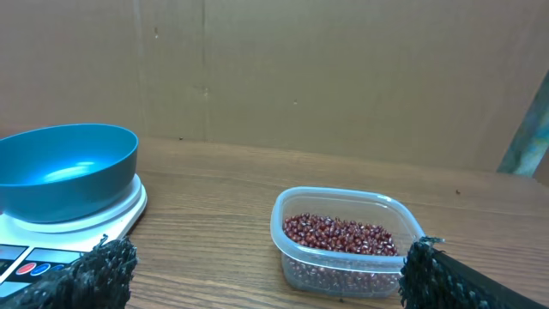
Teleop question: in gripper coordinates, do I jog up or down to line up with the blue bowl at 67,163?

down

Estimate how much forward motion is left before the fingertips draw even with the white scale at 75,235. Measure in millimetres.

roughly 172 millimetres

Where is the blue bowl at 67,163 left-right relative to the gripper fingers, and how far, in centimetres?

left by 29.7 centimetres

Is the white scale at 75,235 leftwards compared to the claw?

yes

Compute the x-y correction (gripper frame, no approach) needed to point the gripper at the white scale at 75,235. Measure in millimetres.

left by 225 millimetres / down by 144 millimetres

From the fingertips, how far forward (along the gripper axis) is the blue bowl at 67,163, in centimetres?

roughly 28.1 centimetres

